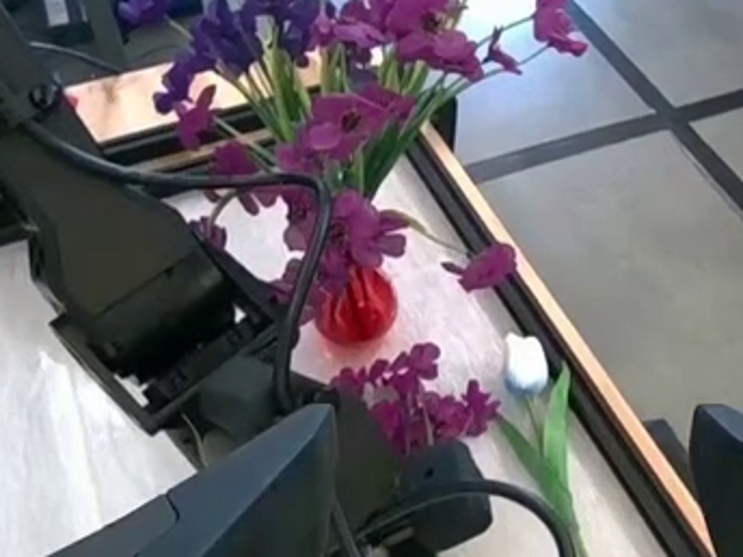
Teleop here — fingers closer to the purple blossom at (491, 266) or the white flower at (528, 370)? The purple blossom.
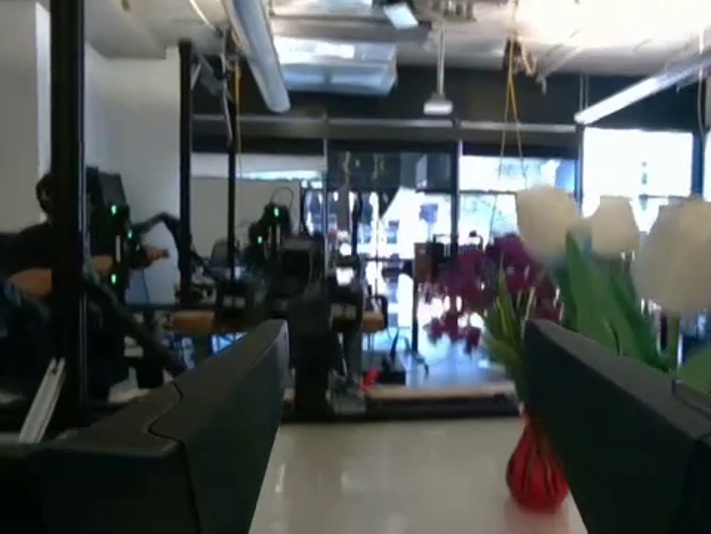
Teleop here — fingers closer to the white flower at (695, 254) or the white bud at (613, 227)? The white flower.
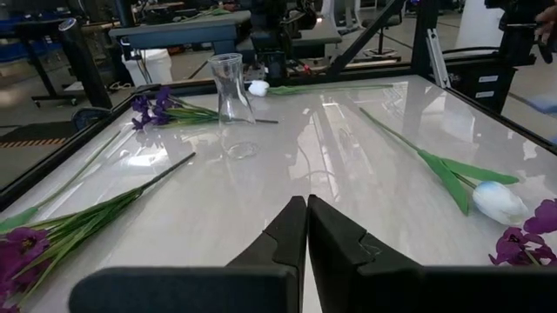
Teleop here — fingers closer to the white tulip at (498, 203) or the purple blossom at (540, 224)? The purple blossom.
